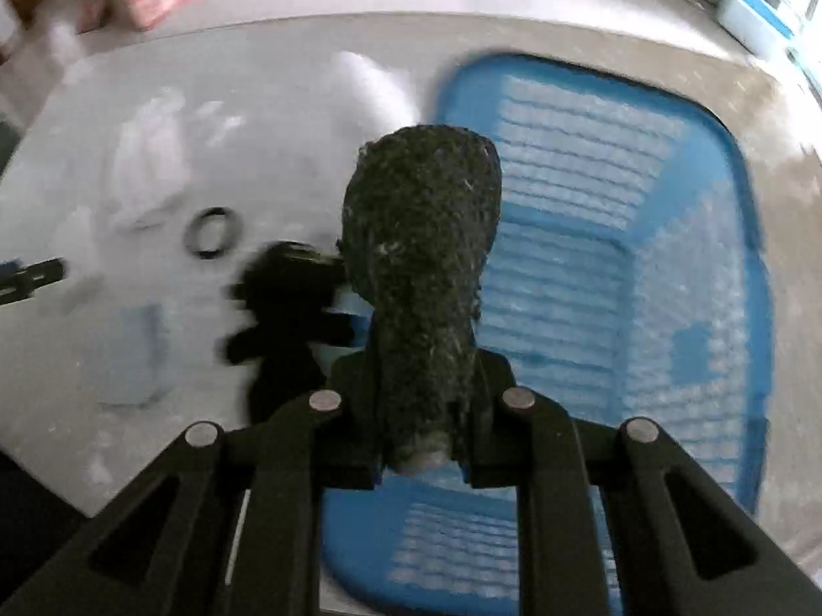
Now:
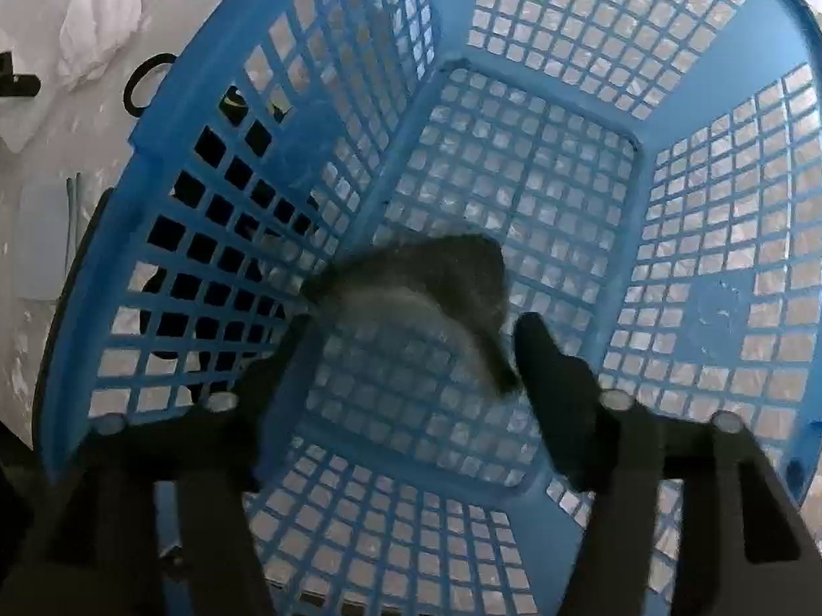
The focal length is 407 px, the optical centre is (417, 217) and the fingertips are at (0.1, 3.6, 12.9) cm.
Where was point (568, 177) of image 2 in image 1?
[575, 281]
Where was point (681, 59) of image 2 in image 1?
[643, 184]
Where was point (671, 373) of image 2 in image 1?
[668, 402]
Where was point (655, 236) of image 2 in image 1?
[643, 309]
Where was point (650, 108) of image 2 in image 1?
[625, 220]
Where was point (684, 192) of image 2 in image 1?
[657, 277]
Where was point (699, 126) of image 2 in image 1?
[660, 227]
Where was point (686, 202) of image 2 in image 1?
[660, 283]
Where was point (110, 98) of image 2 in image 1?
[173, 241]
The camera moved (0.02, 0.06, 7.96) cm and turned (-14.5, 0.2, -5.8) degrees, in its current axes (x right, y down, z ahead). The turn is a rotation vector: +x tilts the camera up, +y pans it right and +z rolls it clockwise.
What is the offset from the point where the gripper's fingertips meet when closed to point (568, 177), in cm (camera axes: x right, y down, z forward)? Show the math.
Match in image 1: (575, 281)
Lens distortion: too large to triangulate
Depth ~ 20.7 cm
Right of the camera ~ 8.1 cm
Down from the camera ~ -2.2 cm
Offset = (right, down, depth) - fingertips = (8.1, -2.2, 20.7) - (0.1, 3.6, 12.9) = (8.0, -5.8, 7.8) cm
Between the fingers? no
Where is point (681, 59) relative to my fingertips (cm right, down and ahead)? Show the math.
Match in image 1: (643, 184)
Lens distortion: too large to triangulate
Depth ~ 16.9 cm
Right of the camera ~ 13.9 cm
Down from the camera ~ -8.3 cm
Offset = (right, down, depth) - fingertips = (13.9, -8.3, 16.9) - (0.1, 3.6, 12.9) = (13.8, -11.9, 4.0) cm
Between the fingers? no
